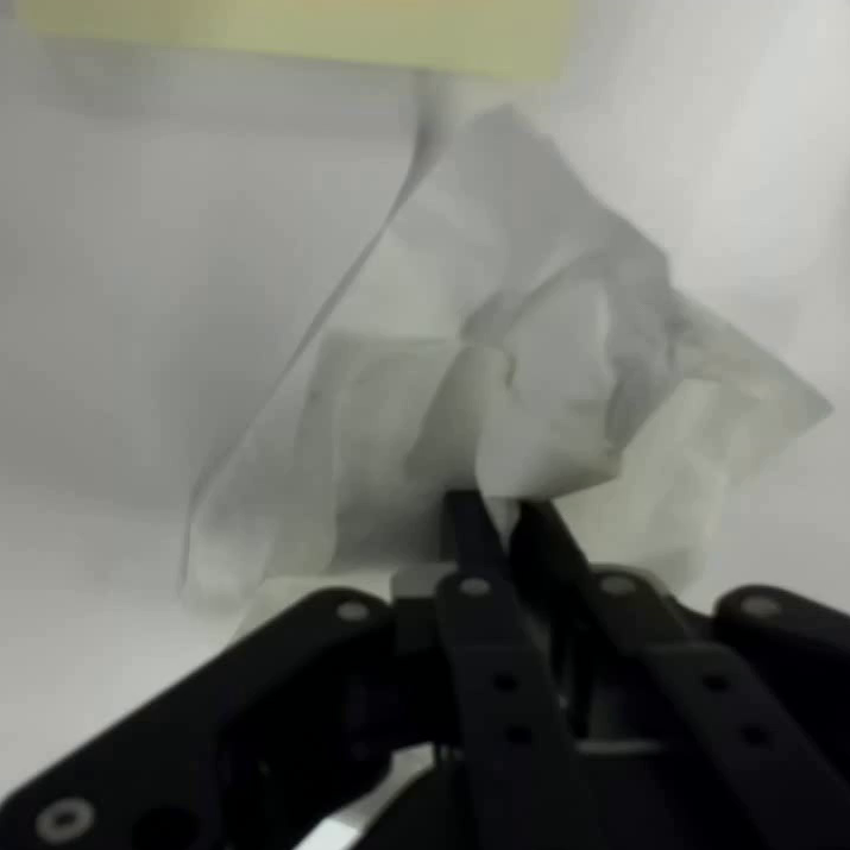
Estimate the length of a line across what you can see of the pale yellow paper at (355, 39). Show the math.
True span ≈ 6.6 cm
Opposite edges: (107, 39), (566, 39)
Span in pixels = 566 - 107 = 459 px
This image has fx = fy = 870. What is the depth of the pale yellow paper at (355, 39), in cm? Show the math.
Distance = focal length × true span / span in pixels = 870 × 6.6 / 459 = 12.5 cm
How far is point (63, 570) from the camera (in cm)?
17.5
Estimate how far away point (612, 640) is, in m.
0.114
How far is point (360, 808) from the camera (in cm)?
12.0
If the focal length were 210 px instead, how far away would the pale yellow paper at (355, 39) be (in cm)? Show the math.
Distance = focal length × true span / span in pixels = 210 × 6.6 / 459 = 3.0 cm
